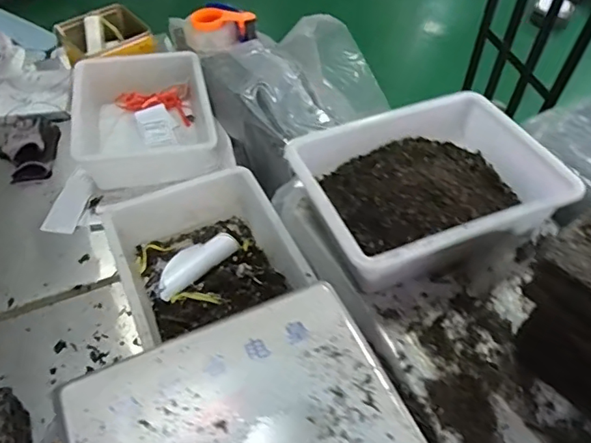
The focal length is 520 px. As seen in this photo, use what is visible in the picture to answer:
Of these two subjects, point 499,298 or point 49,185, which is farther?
point 49,185

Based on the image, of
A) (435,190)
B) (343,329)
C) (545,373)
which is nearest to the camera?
(343,329)

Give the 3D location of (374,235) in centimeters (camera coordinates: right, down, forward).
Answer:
(11.1, 2.0, 73.1)

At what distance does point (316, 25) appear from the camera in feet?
4.51

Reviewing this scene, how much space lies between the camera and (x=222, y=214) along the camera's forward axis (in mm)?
1020

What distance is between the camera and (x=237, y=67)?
3.654 feet

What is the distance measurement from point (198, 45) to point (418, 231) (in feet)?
2.71

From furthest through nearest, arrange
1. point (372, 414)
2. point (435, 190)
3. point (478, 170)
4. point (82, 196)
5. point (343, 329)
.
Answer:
point (82, 196), point (478, 170), point (435, 190), point (343, 329), point (372, 414)

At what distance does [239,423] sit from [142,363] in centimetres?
12.6

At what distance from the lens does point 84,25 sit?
1350 millimetres

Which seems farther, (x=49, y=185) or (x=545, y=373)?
(x=49, y=185)

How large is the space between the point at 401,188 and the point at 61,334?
607mm

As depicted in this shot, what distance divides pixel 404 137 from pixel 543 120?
0.783 feet

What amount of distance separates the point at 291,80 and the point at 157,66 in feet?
1.21

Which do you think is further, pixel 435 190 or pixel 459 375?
pixel 435 190

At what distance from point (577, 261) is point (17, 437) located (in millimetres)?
744

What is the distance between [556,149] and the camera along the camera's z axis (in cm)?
86.2

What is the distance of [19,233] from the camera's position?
3.355 ft

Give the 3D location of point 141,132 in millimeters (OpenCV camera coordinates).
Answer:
(-352, -204, 1188)

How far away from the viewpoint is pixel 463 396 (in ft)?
2.11

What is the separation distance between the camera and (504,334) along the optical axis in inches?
27.97

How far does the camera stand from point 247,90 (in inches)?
43.45

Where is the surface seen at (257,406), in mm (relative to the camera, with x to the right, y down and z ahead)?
(-39, 190, 532)
